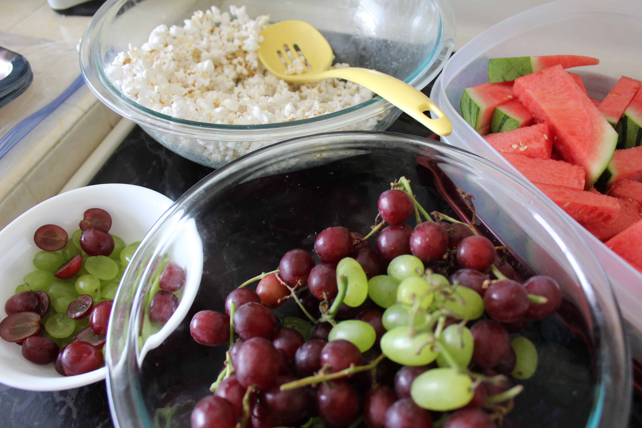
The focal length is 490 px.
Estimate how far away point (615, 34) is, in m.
0.509
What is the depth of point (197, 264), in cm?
31.9
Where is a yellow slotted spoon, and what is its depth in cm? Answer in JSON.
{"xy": [320, 61], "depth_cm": 53.5}
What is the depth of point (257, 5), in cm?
58.1
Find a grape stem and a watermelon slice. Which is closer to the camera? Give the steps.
Grape stem: at (330, 375), depth ≈ 23.2 cm
Watermelon slice: at (569, 119), depth ≈ 42.6 cm
Compare the depths: 23.2 < 42.6
Closer to the camera: grape stem
